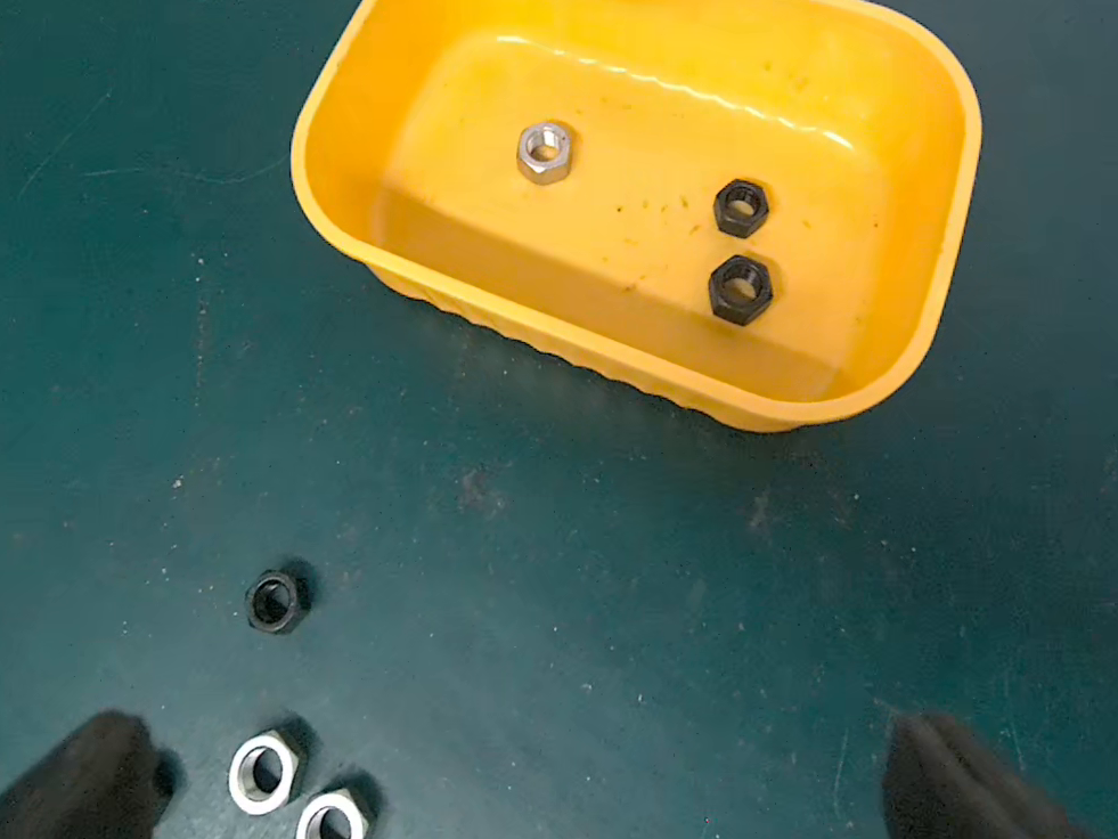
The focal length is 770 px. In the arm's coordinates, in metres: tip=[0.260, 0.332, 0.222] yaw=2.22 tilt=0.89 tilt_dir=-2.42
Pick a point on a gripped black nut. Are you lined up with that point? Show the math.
Gripped black nut: at (279, 591)
Where the gripper would land if lowered vertically: (555, 723)
Error right in the image ≈ -0.109 m
Error up in the image ≈ 0.045 m
Image right, in the arm's axes = (cos(yaw), sin(yaw)) = (cos(2.22), sin(2.22)) = (-0.605, 0.797)
Image up, in the arm's axes = (-sin(yaw), cos(yaw)) = (-0.797, -0.605)
Move = error right × image right + error up × image up = -0.109 × (-0.605, 0.797) + 0.045 × (-0.797, -0.605) = (0.030, -0.114) m
New position = tip + move = (0.260, 0.332) + (0.030, -0.114) = (0.290, 0.218) m
Length of the move = √(0.030² + (-0.114)²) = 0.118 m
Lined up (within 0.02 m)? 0.118 ≥ 0.02, so no
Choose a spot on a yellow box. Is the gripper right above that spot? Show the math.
Yellow box: at (712, 73)
Where the gripper would land if lowered vertically: (555, 723)
Error right in the image ≈ 0.081 m
Error up in the image ≈ 0.260 m
Image right, in the arm's axes = (cos(yaw), sin(yaw)) = (cos(2.22), sin(2.22)) = (-0.605, 0.797)
Image up, in the arm's axes = (-sin(yaw), cos(yaw)) = (-0.797, -0.605)
Move = error right × image right + error up × image up = 0.081 × (-0.605, 0.797) + 0.260 × (-0.797, -0.605) = (-0.256, -0.093) m
New position = tip + move = (0.260, 0.332) + (-0.256, -0.093) = (0.004, 0.239) m
Length of the move = √((-0.256)² + (-0.093)²) = 0.272 m
Lined up (within 0.02 m)? 0.272 ≥ 0.02, so no
